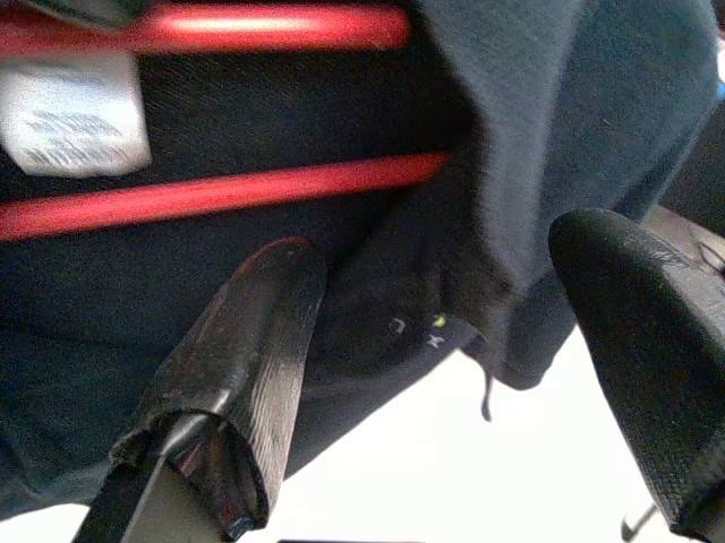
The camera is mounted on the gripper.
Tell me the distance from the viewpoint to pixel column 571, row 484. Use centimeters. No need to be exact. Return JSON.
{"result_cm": 96}
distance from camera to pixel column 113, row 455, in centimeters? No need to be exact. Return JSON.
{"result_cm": 6}
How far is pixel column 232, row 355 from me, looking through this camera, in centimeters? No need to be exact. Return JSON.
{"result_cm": 6}
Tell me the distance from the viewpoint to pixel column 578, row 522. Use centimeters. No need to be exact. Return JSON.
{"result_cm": 94}
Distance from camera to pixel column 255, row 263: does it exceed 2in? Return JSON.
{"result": true}
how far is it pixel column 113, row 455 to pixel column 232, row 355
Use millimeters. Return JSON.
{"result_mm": 20}
